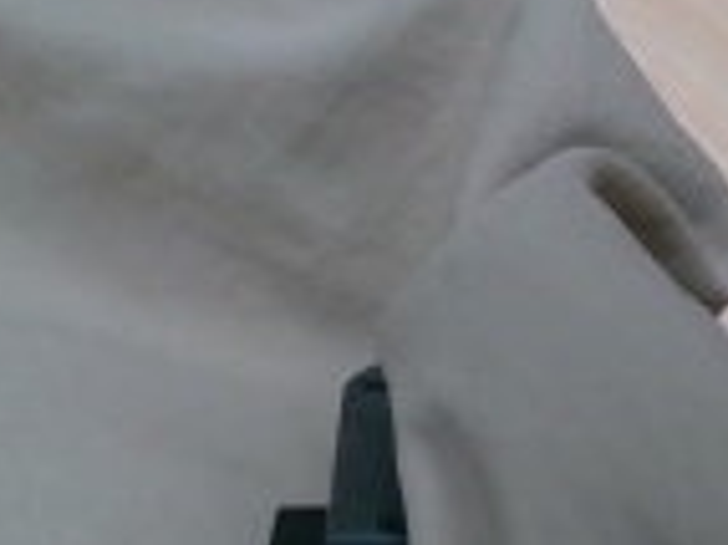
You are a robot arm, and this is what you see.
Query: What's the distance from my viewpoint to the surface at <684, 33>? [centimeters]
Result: 20.2 cm
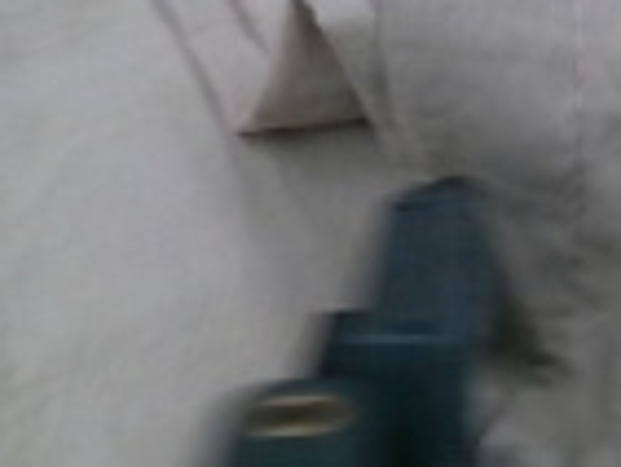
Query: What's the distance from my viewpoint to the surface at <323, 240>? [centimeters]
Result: 11.5 cm
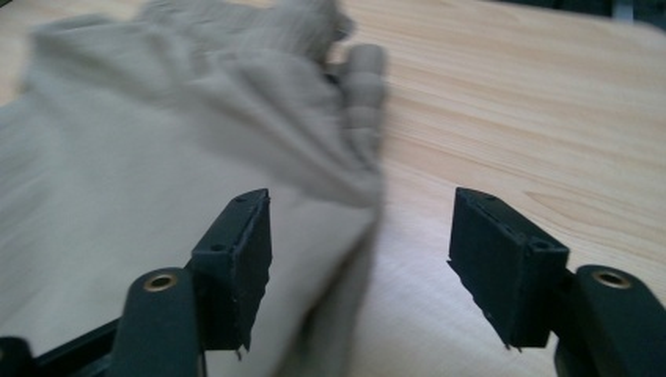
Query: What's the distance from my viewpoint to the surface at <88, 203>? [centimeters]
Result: 19.6 cm
